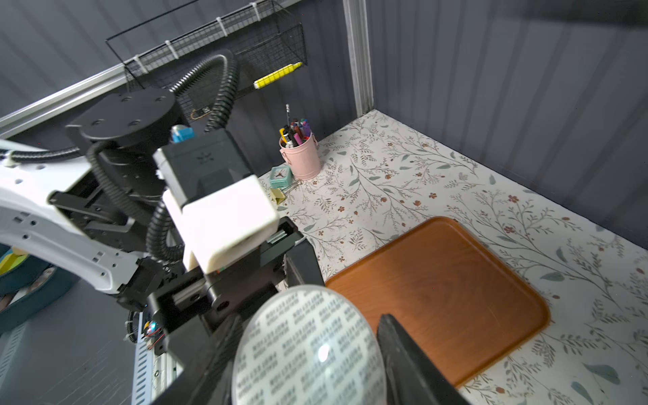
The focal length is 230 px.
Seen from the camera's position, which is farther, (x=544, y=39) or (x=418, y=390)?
(x=544, y=39)

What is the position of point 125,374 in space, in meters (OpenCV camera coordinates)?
(-0.376, 0.327, 0.451)

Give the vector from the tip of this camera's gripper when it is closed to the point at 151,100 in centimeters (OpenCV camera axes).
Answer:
(-10.8, -11.1, 5.4)

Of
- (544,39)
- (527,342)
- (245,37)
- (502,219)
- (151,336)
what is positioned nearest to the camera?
(527,342)

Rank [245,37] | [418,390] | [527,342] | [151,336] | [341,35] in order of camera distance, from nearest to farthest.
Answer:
[418,390] < [527,342] < [151,336] < [245,37] < [341,35]

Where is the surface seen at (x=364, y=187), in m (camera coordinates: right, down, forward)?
(0.133, -0.028, 0.594)

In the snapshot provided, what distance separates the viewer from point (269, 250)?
0.155 meters

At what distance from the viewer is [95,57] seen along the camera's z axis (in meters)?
0.475

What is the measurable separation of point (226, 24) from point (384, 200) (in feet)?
1.758

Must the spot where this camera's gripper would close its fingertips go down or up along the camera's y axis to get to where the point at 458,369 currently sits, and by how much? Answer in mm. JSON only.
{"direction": "down", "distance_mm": 175}

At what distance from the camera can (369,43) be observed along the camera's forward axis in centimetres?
69.1

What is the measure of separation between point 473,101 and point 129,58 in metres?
0.752

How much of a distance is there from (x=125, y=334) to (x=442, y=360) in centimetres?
63.8

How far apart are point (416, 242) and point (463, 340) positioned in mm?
166

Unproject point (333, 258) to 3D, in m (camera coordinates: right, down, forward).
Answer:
(0.043, 0.120, 0.491)

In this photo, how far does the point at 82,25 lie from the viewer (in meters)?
0.444

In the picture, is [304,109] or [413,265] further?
[304,109]

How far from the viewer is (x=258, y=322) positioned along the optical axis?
82 millimetres

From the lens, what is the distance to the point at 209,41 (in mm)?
531

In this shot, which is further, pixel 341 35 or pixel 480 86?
pixel 341 35

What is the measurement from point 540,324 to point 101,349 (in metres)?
0.823

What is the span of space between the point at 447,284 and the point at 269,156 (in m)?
0.618

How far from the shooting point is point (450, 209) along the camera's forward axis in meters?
0.484

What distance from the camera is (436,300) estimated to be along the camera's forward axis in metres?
0.383

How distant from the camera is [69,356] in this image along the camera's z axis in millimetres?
508

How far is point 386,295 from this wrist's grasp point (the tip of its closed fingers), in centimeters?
35.9

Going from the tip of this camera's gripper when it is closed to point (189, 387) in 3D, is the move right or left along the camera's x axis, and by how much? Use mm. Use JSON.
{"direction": "left", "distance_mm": 34}
